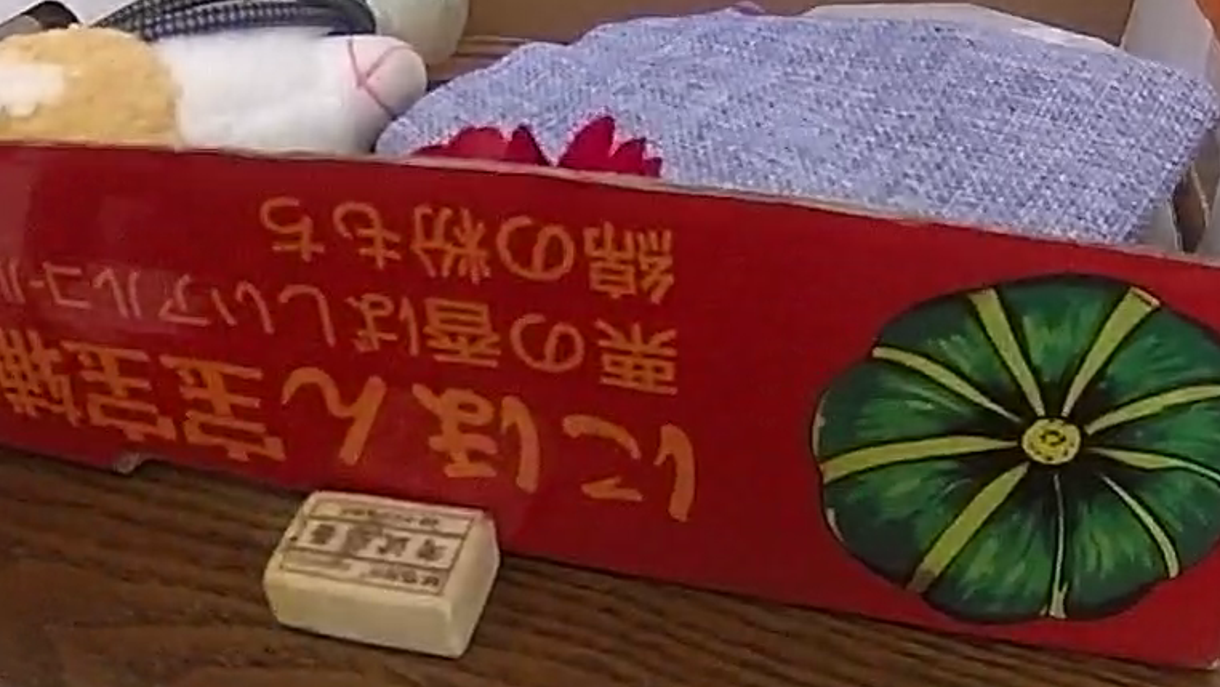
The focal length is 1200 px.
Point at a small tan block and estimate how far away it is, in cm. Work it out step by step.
Location: (380, 577)
Endpoints: (269, 556), (494, 589)
Apparent span = sqrt((494 - 269)^2 + (589 - 556)^2) = 227 px
Real span ≈ 3.5 cm
Depth = focal length * real span / apparent span = 1200 * 3.5 / 227 = 18.5 cm
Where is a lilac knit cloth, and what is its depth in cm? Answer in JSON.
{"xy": [841, 133], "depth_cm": 21.9}
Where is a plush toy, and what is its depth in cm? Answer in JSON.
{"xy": [168, 85], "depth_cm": 20.4}
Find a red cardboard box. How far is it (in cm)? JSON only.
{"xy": [521, 357], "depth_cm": 16.2}
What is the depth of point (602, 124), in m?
0.195
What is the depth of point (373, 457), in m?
0.183
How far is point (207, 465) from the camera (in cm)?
19.6
